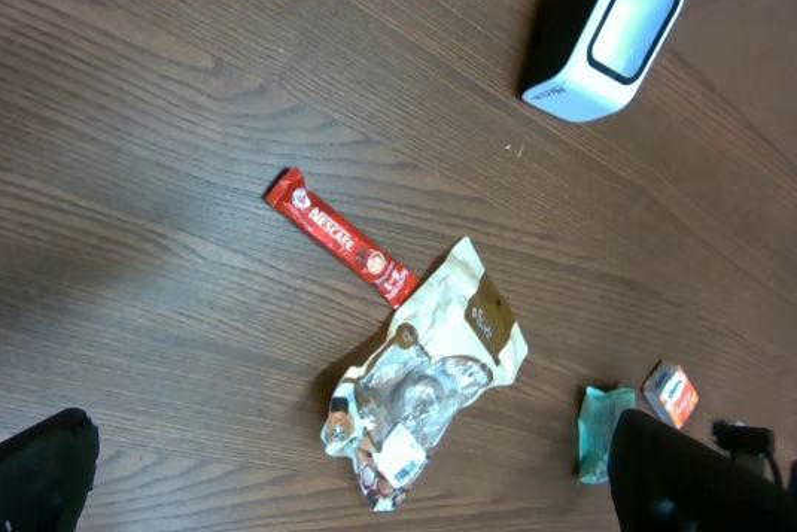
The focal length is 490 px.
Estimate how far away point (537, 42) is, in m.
0.46
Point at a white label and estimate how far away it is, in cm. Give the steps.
Location: (401, 456)
Opposite edges: (383, 473), (416, 441)
Apparent size = sqrt((416 - 383)**2 + (473 - 441)**2) = 46 px
True size ~ 3.9 cm
Depth = focal length * true size / apparent size = 490 * 3.9 / 46 = 41.5 cm
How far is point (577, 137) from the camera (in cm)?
50.1
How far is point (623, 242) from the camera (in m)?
0.56
